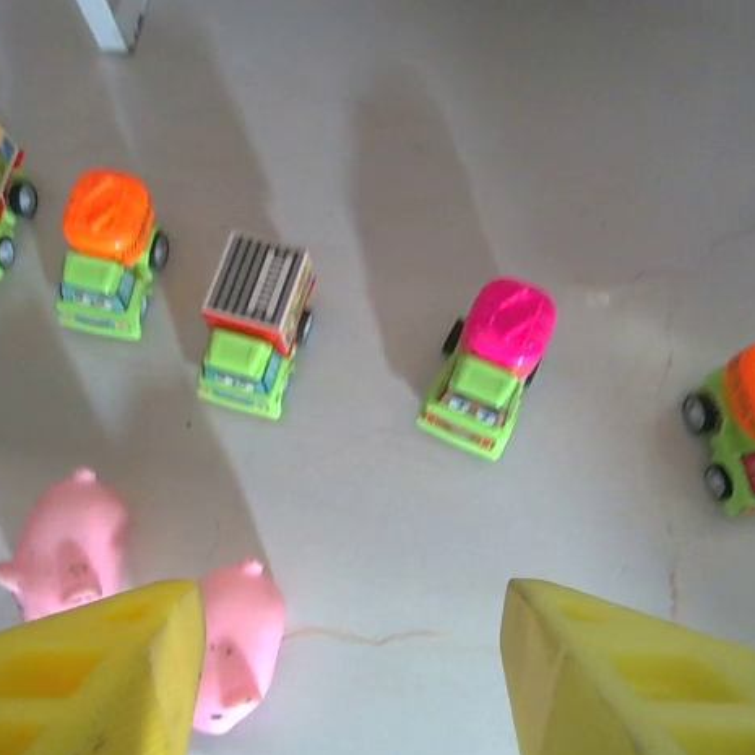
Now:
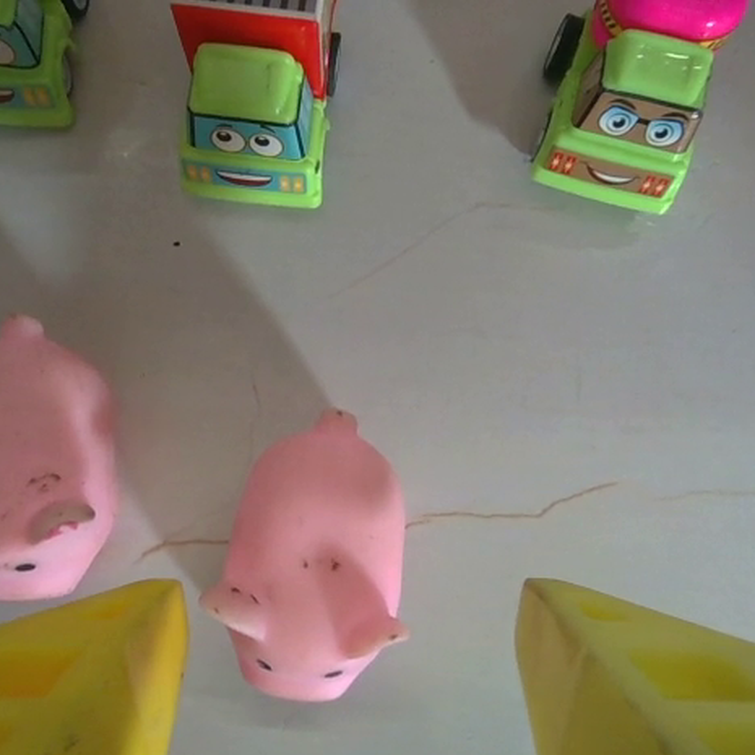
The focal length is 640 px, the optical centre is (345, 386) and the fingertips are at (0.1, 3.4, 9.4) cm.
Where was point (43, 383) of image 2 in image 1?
[89, 511]
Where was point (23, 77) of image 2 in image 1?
[116, 314]
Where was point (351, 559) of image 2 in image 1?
[239, 649]
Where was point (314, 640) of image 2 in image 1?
[207, 694]
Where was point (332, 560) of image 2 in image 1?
[227, 648]
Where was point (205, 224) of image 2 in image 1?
[208, 415]
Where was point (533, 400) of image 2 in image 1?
[391, 565]
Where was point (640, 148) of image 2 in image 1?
[474, 422]
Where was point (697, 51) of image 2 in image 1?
[506, 375]
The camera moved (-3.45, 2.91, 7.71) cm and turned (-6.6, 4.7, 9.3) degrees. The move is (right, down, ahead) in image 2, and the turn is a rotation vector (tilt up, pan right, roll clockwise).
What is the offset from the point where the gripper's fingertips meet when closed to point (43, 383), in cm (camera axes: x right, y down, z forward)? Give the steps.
In image 1: (89, 511)
Lens distortion: small
Corrected for the turn = (89, 511) rotated by (6.6, -4.7, -9.3) degrees = (50, 484)
Parallax in y = 484 − 383 = 101 px
Pixels from centre = 484 − 386 = 98 px
Depth = (focal length × move down − pixels from centre × move ahead) ÷ parallax = (640 × 2.91 − 98 × 7.71) ÷ 101 = (1862.4 − 755.58) ÷ 101 = 1106.82 ÷ 101 = 11.0 cm
Right of the camera = (x − centre x) × depth ÷ focal length = (43 − 345) × 11.0 ÷ 640 = -5.2 cm
Down from the camera = (y − centre y) × depth ÷ focal length = (383 − 386) × 11.0 ÷ 640 = -0.1 cm
From the fingertips = (right, down, depth) − fingertips = (-5.2, -0.1, 11.0) − (0.1, 3.4, 9.4) = (-5.3, -3.5, 1.6) cm
Between the fingers? no
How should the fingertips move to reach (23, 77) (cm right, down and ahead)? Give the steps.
In image 1: (116, 314)
Lens distortion: small
Corrected for the turn = (116, 314) rotated by (6.6, -4.7, -9.3) degrees = (35, 279)
Parallax in y = 279 − 77 = 202 px
Pixels from centre = 279 − 386 = -107 px
Depth = (focal length × move down − pixels from centre × move ahead) ÷ parallax = (640 × 2.91 − (-107) × 7.71) ÷ 202 = (1862.4 − (-824.97)) ÷ 202 = 2687.37 ÷ 202 = 13.3 cm
Right of the camera = (x − centre x) × depth ÷ focal length = (23 − 345) × 13.3 ÷ 640 = -6.7 cm
Down from the camera = (y − centre y) × depth ÷ focal length = (77 − 386) × 13.3 ÷ 640 = -6.4 cm
From the fingertips = (right, down, depth) − fingertips = (-6.7, -6.4, 13.3) − (0.1, 3.4, 9.4) = (-6.8, -9.8, 3.9) cm
Between the fingers? no
